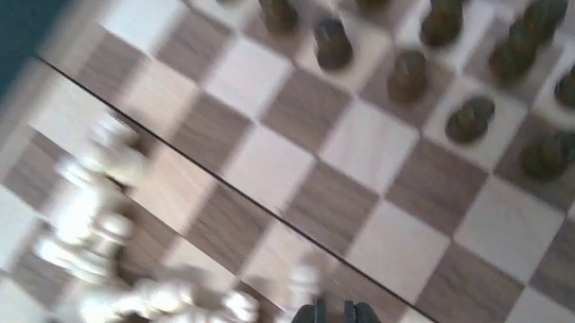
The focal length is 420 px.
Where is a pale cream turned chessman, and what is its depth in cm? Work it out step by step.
Pixel: (106, 305)
Edges: (80, 309), (194, 291)
Size in pixels = sqrt((194 - 80)**2 + (309 - 291)**2) = 115 px
Actual size ~ 4.4 cm
Depth = focal length * actual size / size in pixels = 420 * 4.4 / 115 = 16.1 cm
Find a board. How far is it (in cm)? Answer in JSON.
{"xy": [490, 270], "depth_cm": 15.2}
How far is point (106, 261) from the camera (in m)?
0.166
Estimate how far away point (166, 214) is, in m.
0.174
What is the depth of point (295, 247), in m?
0.164
